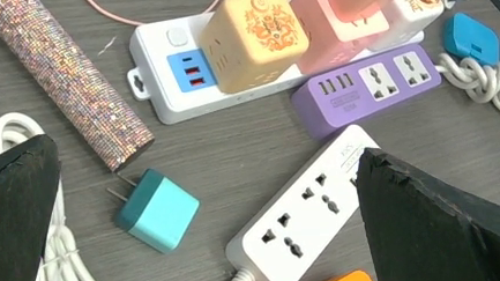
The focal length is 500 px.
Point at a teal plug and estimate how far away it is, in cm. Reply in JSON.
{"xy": [155, 216], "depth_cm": 33.2}
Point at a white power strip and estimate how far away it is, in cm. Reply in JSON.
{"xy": [281, 242], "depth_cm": 35.2}
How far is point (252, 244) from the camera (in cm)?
34.4
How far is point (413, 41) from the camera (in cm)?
50.8
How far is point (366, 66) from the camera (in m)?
0.462
